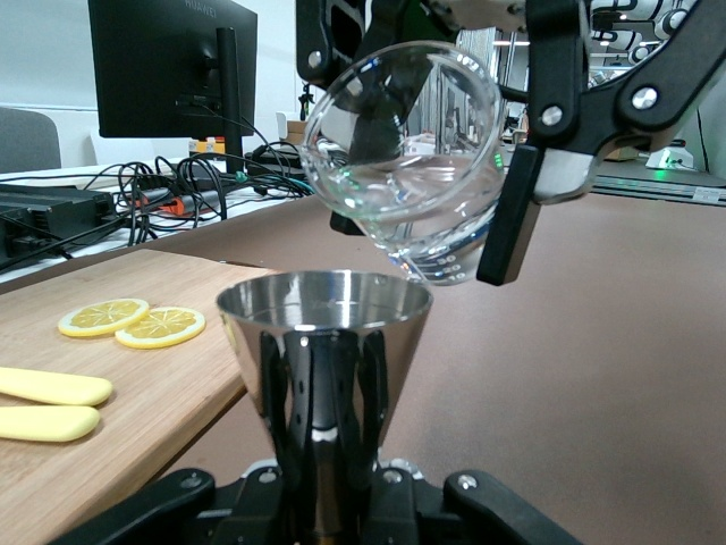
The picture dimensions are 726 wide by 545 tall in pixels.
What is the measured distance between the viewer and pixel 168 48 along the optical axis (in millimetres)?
869

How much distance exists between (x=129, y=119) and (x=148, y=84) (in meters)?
0.08

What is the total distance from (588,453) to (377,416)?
20.3 centimetres

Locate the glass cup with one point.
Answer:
[407,159]

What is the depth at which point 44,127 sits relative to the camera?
156.3cm

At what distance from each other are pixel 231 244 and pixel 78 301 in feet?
0.78

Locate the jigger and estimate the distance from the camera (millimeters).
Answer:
(322, 341), 81 millimeters

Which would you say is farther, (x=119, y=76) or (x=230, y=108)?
(x=230, y=108)

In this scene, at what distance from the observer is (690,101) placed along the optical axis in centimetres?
12.2

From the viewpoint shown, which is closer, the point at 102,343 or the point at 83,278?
the point at 102,343

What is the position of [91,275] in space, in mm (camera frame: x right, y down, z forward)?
(-256, -2, 405)

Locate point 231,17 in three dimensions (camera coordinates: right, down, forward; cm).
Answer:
(-32.3, -62.1, 104.3)

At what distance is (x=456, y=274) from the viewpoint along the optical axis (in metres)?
0.16

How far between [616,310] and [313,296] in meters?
0.41

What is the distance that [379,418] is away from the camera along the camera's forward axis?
0.311ft

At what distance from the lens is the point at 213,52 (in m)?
1.00

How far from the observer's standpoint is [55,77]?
2.14 m

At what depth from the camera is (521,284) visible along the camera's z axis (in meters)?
0.49

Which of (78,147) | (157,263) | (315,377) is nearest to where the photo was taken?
(315,377)
